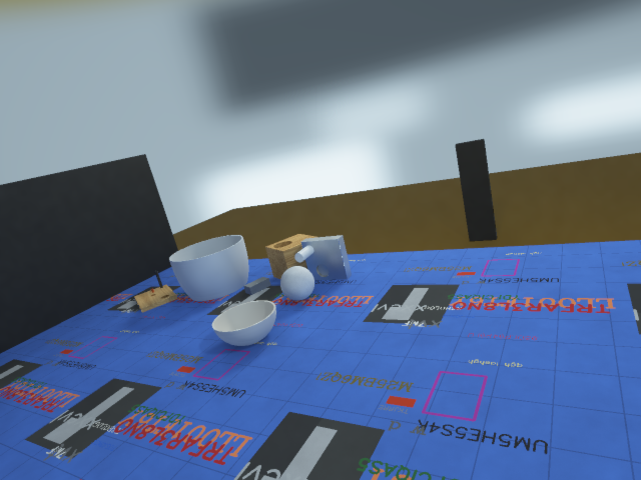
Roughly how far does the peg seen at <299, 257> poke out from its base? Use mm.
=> 45
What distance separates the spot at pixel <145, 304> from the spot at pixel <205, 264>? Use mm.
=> 208
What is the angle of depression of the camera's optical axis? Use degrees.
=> 15
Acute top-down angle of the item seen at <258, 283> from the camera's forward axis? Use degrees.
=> 54
